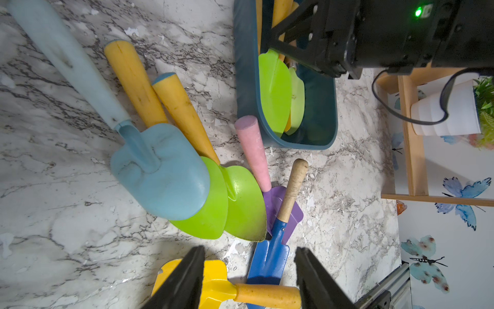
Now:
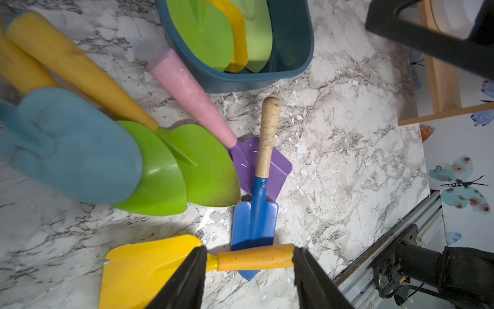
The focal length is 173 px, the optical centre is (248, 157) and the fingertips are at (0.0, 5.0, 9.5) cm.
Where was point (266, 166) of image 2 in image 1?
[288, 212]
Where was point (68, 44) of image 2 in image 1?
[186, 97]
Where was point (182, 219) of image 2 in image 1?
[215, 245]
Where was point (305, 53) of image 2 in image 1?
[331, 134]
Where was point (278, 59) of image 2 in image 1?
[306, 129]
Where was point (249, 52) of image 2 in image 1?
[291, 121]
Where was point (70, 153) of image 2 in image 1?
[166, 174]
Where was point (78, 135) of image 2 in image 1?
[176, 162]
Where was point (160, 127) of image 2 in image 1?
[220, 164]
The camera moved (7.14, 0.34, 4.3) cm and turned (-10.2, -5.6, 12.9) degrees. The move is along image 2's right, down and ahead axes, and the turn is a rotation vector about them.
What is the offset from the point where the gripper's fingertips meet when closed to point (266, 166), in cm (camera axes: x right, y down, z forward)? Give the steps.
In image 1: (288, 212)
Lens distortion: small
Without the rotation = (288, 212) rotated by (10.2, 5.6, -12.9) degrees = (312, 169)
Disparity in x = 312 − 266 = 46 px
Pixels from centre = 312 − 248 = 64 px
Depth = (focal length × move right − pixels from centre × move ahead) / disparity = (173 × 7.14 − 64 × 4.3) / 46 = (1235.22 − 275.2) / 46 = 960.02 / 46 = 20.9 cm
Right of the camera = (x − centre x) × depth / focal length = (266 − 248) × 20.9 / 173 = 2.2 cm
Down from the camera = (y − centre y) × depth / focal length = (166 − 157) × 20.9 / 173 = 1.1 cm
Offset = (right, down, depth) − fingertips = (2.2, 1.1, 20.9) − (0.0, 5.0, 9.5) = (2.2, -3.9, 11.4) cm
Between the fingers? no
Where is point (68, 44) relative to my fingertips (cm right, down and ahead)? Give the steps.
In image 1: (186, 97)
Lens distortion: small
Without the rotation = (186, 97) rotated by (10.2, 5.6, -12.9) degrees = (185, 78)
Disparity in x = 185 − 68 = 117 px
Pixels from centre = 185 − 248 = -63 px
Depth = (focal length × move right − pixels from centre × move ahead) / disparity = (173 × 7.14 − (-63) × 4.3) / 117 = (1235.22 − (-270.9)) / 117 = 1506.12 / 117 = 12.9 cm
Right of the camera ≈ -13.5 cm
Down from the camera ≈ -7.9 cm
Offset = (right, down, depth) − fingertips = (-13.5, -7.9, 12.9) − (0.0, 5.0, 9.5) = (-13.5, -12.9, 3.4) cm
Between the fingers? no
